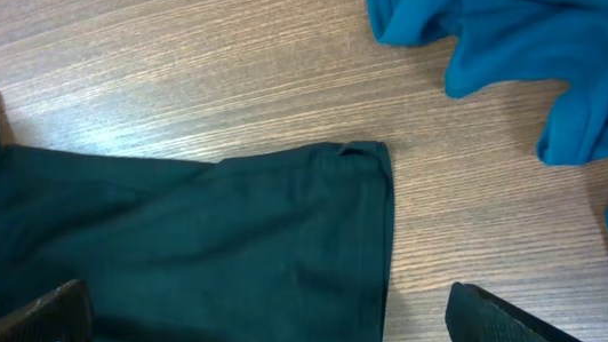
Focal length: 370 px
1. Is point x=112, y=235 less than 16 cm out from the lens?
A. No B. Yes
A
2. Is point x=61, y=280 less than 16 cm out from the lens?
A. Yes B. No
B
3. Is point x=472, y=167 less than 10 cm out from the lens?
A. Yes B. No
B
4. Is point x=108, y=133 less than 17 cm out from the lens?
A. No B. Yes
A
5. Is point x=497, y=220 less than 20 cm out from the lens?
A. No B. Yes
A
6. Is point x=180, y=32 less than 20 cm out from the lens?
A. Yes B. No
B
